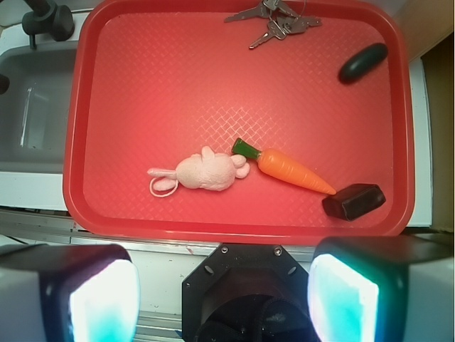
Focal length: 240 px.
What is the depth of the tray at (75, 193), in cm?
31.7
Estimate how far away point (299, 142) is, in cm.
30.8
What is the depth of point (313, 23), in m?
0.317
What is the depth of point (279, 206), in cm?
30.1
